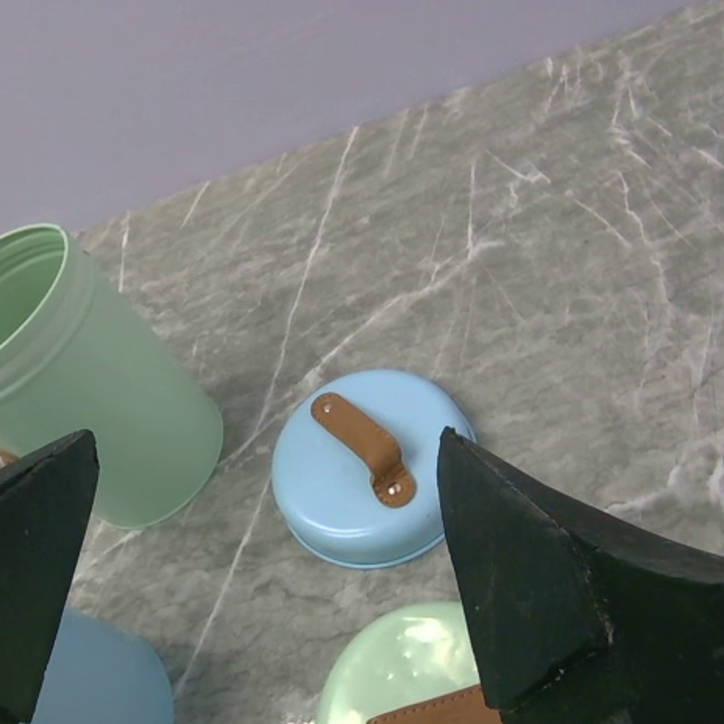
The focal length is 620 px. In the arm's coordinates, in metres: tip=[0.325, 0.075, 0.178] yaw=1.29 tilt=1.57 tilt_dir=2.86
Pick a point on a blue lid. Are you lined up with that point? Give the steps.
Blue lid: at (330, 506)
Spot straight below the gripper: (426, 627)
Gap right in the image ≈ -0.040 m
Gap up in the image ≈ 0.062 m
Image right, in the arm's axes = (cos(yaw), sin(yaw)) = (cos(1.29), sin(1.29)) = (0.277, 0.961)
Image up, in the arm's axes = (-sin(yaw), cos(yaw)) = (-0.961, 0.277)
Move = gap right × image right + gap up × image up = -0.040 × (0.277, 0.961) + 0.062 × (-0.961, 0.277) = (-0.071, -0.021) m
Goal = tip + move = (0.325, 0.075) + (-0.071, -0.021) = (0.254, 0.054) m
Length of the move = √((-0.071)² + (-0.021)²) = 0.074 m
Lined up (within 0.02 m)? 0.074 ≥ 0.02, so no
